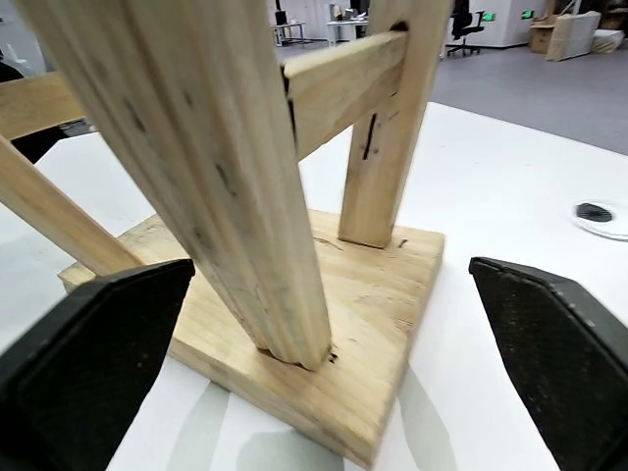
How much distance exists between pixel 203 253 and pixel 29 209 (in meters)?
0.099

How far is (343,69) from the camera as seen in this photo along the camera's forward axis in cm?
9.1

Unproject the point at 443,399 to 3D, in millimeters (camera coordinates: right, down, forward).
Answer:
(56, 73, 145)

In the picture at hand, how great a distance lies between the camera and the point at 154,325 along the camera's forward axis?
0.078 metres

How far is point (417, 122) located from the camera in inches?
5.83

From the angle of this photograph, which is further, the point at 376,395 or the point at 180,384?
the point at 180,384

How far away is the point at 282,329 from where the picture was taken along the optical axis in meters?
0.103

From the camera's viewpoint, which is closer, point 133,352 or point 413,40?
point 133,352

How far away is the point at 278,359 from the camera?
13.5cm

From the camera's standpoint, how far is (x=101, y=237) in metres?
0.154

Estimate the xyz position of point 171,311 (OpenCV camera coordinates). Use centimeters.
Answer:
(-4.4, 1.8, 8.5)

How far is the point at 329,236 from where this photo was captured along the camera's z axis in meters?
0.214

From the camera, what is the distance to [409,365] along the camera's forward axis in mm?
160

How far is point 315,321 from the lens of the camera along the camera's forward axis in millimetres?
104

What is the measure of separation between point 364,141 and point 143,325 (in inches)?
5.25

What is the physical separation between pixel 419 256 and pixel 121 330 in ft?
0.531

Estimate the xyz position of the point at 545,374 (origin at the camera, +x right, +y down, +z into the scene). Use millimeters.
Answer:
(48, 27, 66)

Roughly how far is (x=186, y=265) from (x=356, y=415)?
8.4 cm

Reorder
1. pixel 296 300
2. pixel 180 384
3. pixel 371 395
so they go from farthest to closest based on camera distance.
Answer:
pixel 180 384
pixel 371 395
pixel 296 300

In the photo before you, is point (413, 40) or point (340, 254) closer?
point (413, 40)

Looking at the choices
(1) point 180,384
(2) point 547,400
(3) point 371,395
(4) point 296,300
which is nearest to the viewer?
(2) point 547,400

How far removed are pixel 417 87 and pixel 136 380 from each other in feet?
0.498

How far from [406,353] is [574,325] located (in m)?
0.095
